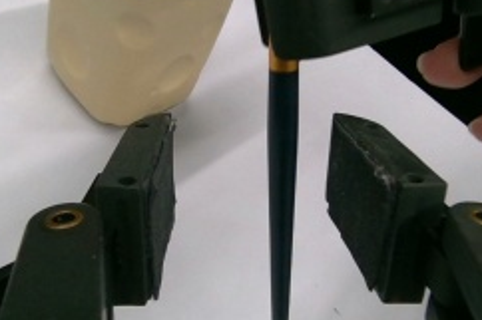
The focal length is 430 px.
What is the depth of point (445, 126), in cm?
42.0
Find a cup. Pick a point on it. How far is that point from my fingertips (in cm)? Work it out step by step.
Where the fingertips would meet: at (261, 177), depth ≈ 11.4 cm
Cup: at (152, 4), depth ≈ 20.3 cm
Forward = object depth − fingertip depth = 20.3 − 11.4 = 8.9 cm
Right of the fingertips ≈ -4.4 cm
Down from the fingertips ≈ -7.5 cm
Distance = √(forward² + right² + down²) = √(8.9² + (-4.4)² + (-7.5)²) = 12.4 cm
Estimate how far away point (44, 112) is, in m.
0.27
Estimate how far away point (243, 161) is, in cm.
30.3
